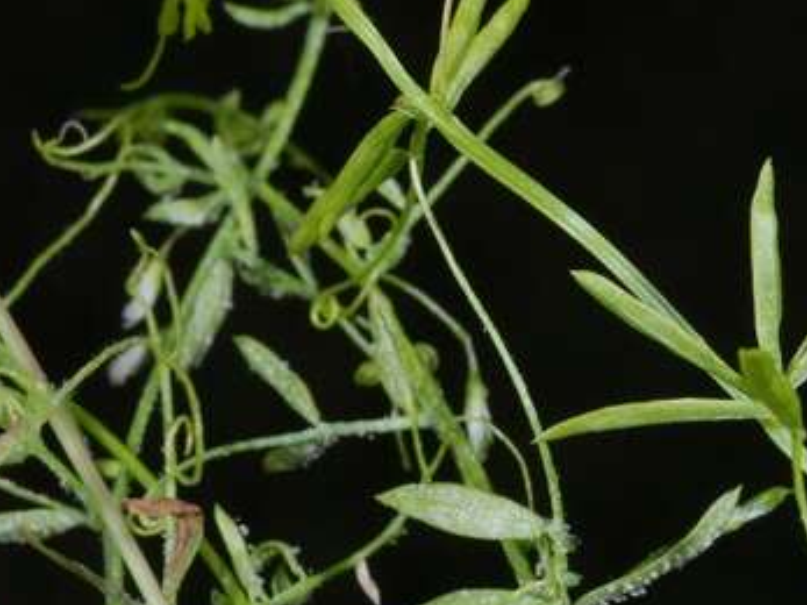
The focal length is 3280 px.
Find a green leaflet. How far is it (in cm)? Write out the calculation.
Pixel: (652, 415)
Edges: (543, 431), (756, 406)
Size in the image = sqrt((756 - 543)^2 + (431 - 406)^2) = 214 px
Physical size: about 1.2 cm
Depth = focal length * physical size / size in the image = 3280 * 1.2 / 214 = 18.4 cm
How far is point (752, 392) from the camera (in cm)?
17.6
